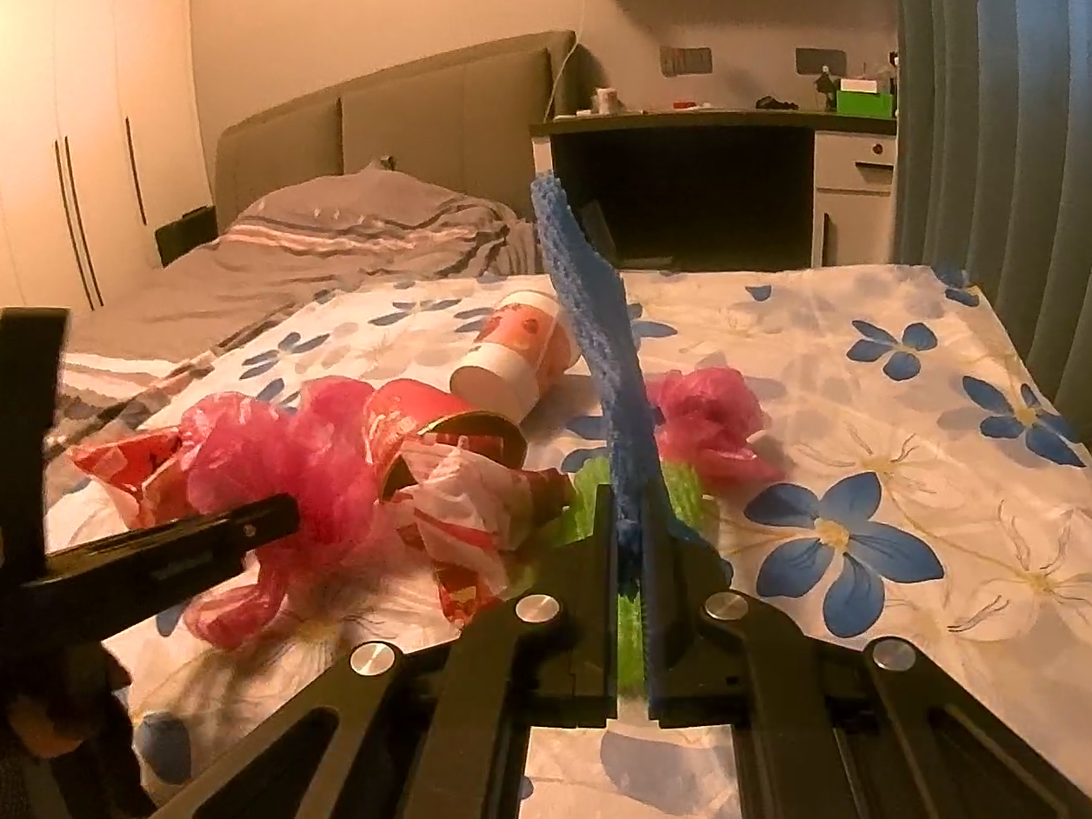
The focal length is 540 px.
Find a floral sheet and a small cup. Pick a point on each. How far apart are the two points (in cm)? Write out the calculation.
Floral sheet: pixel (935, 509), depth ≈ 24.8 cm
Small cup: pixel (525, 348), depth ≈ 33.6 cm
Difference in the image plane ≈ 24.7 cm
Depth difference = 33.6 - 24.8 = 8.8 cm
Straight-line distance = √(difference in the image plane² + depth difference²) = √(24.7² + 8.8²) = 26.2 cm
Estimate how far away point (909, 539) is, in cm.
23.3
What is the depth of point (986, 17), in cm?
53.2
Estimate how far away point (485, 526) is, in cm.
18.7
